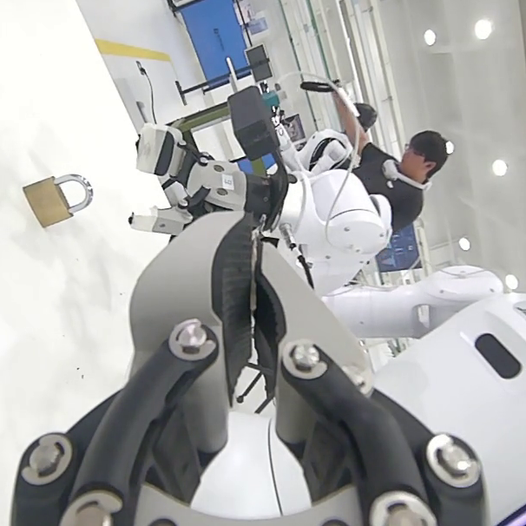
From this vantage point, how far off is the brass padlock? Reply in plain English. I'd estimate 409 millimeters.
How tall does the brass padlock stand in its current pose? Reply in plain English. I'd say 31 millimeters.
